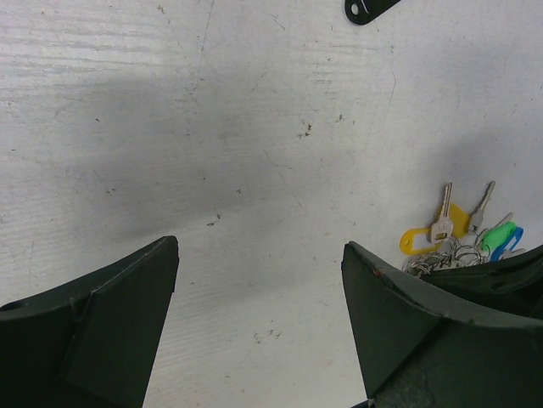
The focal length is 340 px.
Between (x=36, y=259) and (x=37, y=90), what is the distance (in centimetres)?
8.3

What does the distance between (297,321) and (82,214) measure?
0.168 m

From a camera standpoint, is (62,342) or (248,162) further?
(248,162)

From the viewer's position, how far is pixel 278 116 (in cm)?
20.0

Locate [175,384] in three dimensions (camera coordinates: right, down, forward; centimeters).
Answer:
(-6.5, 12.1, 22.8)

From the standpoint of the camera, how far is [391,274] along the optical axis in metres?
0.101

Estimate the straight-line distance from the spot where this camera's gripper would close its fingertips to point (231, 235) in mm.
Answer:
65

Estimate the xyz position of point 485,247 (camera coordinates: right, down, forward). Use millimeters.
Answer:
(214, 39, 327)

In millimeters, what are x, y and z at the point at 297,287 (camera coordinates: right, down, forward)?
(20, 59, 246)

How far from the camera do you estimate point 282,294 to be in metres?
0.243

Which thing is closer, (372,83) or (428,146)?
(372,83)

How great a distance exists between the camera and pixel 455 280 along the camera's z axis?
0.245 meters

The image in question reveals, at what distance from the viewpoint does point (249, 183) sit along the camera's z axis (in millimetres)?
205

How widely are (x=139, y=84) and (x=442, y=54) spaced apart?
0.207 m

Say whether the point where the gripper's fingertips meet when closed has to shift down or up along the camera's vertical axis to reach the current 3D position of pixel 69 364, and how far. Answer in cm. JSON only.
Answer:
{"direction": "down", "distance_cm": 1.7}

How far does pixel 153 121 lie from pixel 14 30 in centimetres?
6.5

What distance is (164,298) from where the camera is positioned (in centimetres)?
13.1

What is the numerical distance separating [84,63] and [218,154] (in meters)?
0.077

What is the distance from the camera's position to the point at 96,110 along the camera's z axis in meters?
0.160

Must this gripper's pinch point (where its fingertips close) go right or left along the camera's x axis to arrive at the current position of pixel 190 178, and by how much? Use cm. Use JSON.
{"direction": "left", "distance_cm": 4.0}

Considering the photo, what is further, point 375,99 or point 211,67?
point 375,99

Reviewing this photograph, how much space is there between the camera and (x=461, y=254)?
0.316 m

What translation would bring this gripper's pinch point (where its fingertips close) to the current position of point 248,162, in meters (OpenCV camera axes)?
(-0.008, -0.044, 0.051)

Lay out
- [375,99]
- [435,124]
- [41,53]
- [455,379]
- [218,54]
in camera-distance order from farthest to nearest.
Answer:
[435,124] > [375,99] > [218,54] > [41,53] > [455,379]

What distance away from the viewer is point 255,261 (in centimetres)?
22.4

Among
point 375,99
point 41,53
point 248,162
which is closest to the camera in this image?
point 41,53

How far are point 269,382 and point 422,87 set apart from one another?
25.1 centimetres
